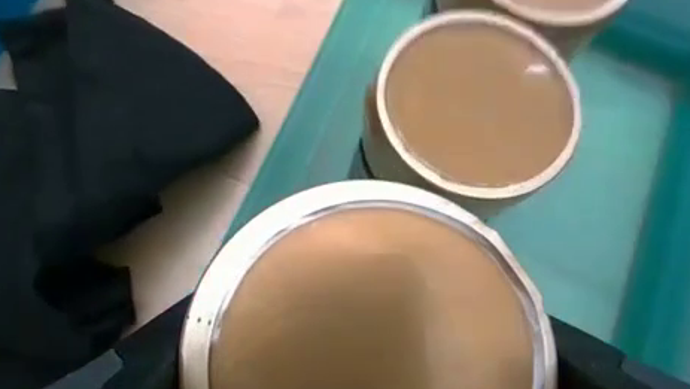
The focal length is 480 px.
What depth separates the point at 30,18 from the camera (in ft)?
0.652

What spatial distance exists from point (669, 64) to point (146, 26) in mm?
269

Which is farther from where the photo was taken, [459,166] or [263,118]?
[263,118]

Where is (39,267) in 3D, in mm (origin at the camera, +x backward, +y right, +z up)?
(-150, -101, -24)

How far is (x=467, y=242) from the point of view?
74 mm

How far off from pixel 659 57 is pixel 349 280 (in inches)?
10.89

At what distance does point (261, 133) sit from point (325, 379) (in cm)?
19.5

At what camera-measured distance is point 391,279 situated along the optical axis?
0.071 metres

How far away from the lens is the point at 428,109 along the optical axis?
0.134m

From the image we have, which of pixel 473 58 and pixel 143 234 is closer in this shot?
pixel 473 58

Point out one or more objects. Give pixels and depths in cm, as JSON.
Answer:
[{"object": "tan round jar", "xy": [368, 350], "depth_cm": 6.8}]

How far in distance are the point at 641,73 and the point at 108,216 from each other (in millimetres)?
284

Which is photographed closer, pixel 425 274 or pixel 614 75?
pixel 425 274

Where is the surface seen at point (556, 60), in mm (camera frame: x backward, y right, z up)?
(-142, 59, 37)

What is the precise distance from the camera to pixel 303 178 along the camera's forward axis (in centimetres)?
24.2

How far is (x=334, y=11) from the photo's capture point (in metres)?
0.276

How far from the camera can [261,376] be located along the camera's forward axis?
66 mm

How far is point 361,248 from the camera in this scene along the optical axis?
7.3cm
